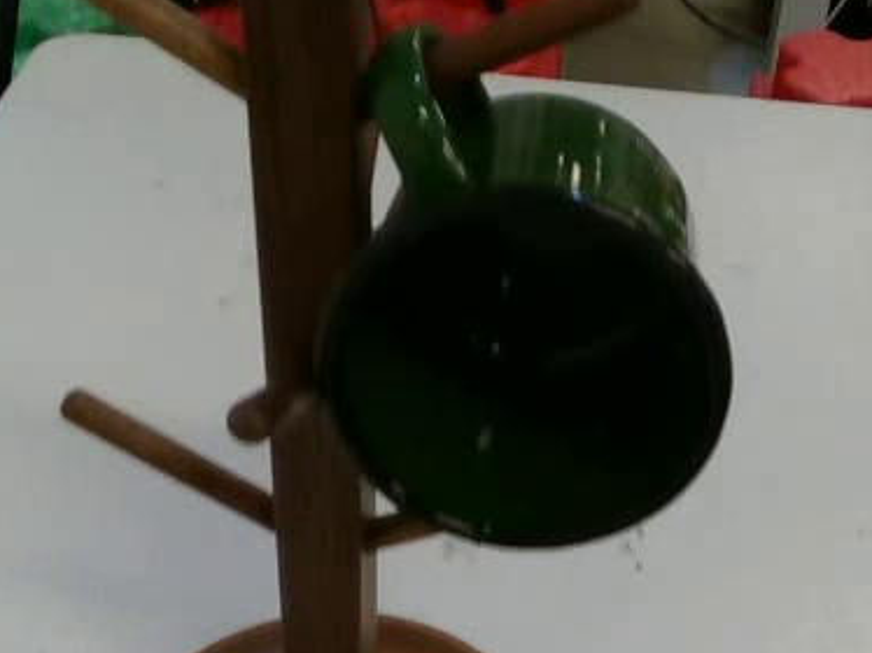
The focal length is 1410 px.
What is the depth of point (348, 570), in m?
0.389
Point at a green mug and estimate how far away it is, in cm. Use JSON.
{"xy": [525, 362], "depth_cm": 38.4}
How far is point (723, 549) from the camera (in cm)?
61.0
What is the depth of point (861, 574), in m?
0.606
